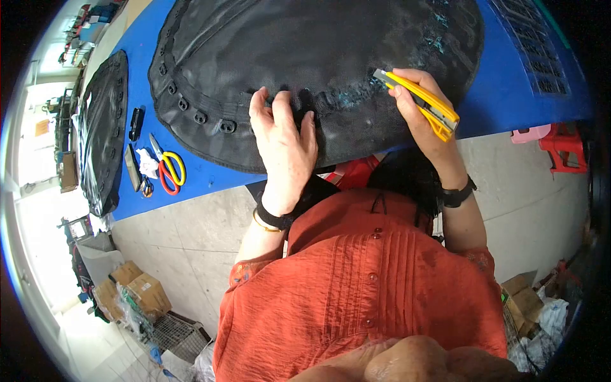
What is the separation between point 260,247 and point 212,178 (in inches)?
7.31

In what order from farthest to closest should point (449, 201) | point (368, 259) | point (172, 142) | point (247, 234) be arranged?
point (172, 142)
point (247, 234)
point (449, 201)
point (368, 259)

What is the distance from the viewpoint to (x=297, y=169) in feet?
0.884

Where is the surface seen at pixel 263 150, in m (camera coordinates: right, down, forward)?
(-0.058, -0.051, 0.278)

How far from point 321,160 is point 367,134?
8.8 centimetres

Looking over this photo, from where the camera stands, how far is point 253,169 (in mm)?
361

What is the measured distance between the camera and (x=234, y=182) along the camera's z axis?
15.11 inches

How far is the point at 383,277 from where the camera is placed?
20.3 cm

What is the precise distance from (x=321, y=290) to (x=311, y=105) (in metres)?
0.273

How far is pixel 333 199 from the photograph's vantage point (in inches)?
17.04

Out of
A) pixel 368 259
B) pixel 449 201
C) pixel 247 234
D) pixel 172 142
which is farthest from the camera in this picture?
pixel 172 142

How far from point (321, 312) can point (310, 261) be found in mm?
68

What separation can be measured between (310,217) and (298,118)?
0.215 meters

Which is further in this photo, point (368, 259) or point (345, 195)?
point (345, 195)

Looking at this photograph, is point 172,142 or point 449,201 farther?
point 172,142

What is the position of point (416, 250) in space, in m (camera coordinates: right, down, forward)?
(0.138, 0.078, 0.201)

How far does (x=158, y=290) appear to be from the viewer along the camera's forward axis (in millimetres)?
2008

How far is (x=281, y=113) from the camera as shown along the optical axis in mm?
245

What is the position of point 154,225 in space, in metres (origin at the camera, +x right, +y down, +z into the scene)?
(-1.766, 0.466, 1.793)

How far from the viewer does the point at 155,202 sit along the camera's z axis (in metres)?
0.473

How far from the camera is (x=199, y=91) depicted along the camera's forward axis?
359 millimetres

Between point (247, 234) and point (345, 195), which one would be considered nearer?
point (247, 234)

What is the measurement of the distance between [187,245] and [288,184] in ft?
5.745
